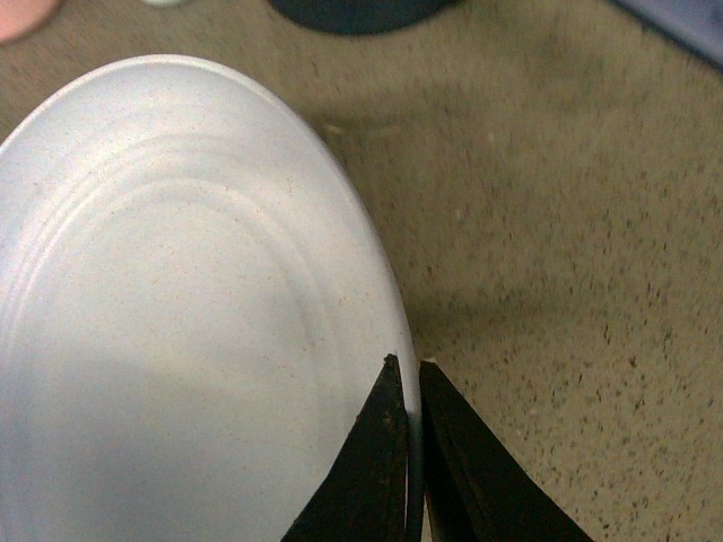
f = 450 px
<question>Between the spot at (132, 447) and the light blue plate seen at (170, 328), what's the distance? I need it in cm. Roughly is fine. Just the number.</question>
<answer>5</answer>
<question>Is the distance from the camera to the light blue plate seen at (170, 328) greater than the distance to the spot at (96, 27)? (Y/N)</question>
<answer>N</answer>
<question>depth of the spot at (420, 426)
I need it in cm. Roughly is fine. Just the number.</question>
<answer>8</answer>
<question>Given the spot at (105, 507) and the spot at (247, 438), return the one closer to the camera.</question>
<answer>spot at (247, 438)</answer>
